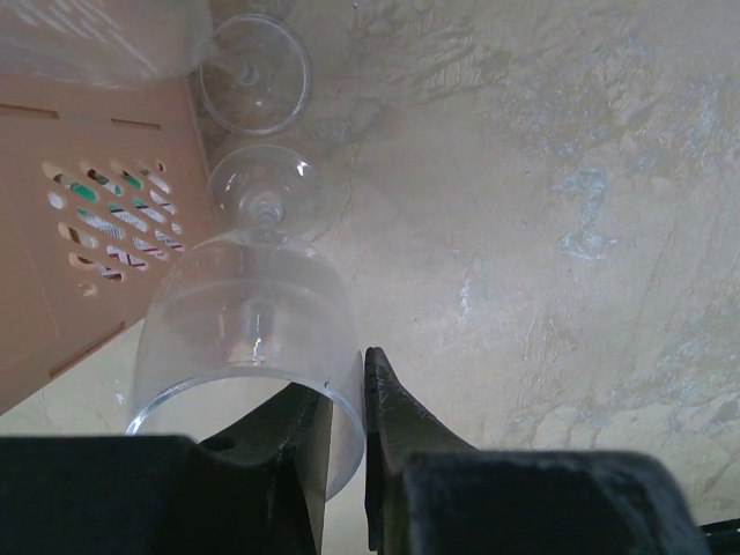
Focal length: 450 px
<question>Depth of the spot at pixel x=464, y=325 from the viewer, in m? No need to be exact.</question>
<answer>0.31m</answer>
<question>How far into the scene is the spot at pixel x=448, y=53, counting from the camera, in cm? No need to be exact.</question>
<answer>26cm</answer>
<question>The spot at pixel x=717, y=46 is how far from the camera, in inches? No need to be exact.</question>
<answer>10in</answer>
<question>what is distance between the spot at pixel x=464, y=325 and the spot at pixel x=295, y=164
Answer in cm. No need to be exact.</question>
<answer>15cm</answer>
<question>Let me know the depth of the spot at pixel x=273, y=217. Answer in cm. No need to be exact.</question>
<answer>29cm</answer>
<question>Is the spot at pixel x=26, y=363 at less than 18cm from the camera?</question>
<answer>yes</answer>
